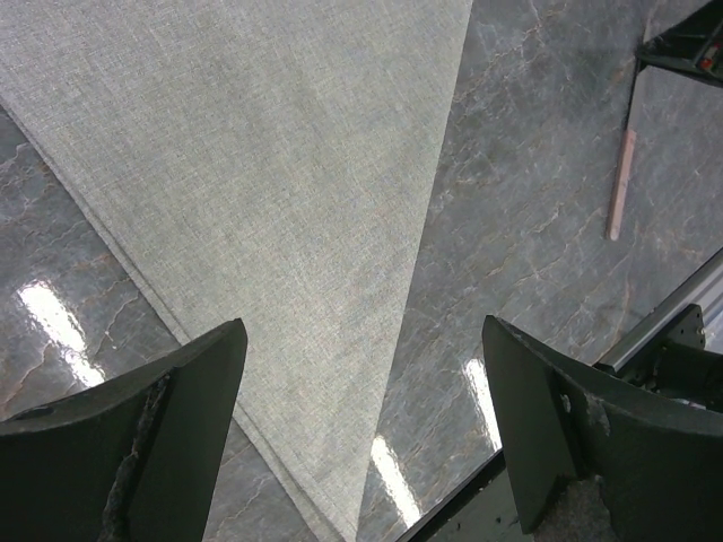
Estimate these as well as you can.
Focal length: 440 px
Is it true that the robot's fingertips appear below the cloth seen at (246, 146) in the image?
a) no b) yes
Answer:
b
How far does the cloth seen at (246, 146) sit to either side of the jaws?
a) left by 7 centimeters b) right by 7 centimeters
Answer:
a
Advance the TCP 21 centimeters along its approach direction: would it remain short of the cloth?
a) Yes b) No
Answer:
b
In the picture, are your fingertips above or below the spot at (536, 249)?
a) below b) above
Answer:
a
